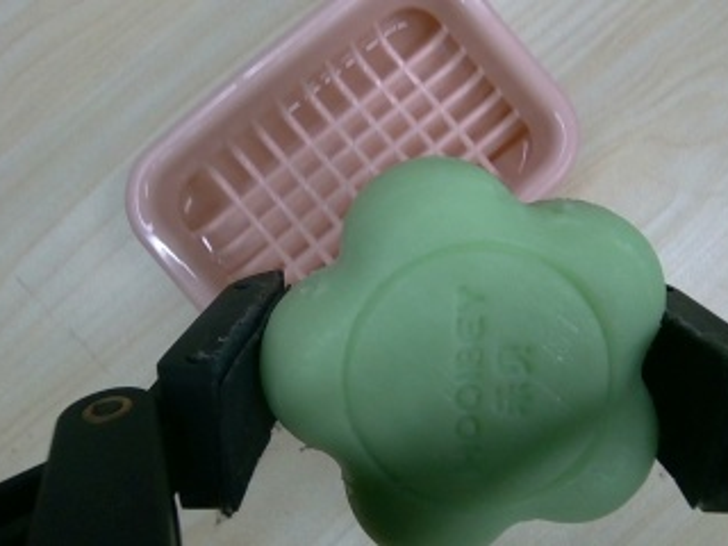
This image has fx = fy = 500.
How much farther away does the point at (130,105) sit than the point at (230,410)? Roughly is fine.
4 inches
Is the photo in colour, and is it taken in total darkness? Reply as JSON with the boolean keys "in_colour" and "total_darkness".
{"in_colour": true, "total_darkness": false}
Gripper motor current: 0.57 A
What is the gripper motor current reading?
0.57 A
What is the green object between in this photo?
The green object is between the two black gripper fingers.
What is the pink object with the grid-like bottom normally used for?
It is normally used to hold a bar of soap and let it drain.
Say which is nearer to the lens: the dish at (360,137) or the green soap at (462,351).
the green soap
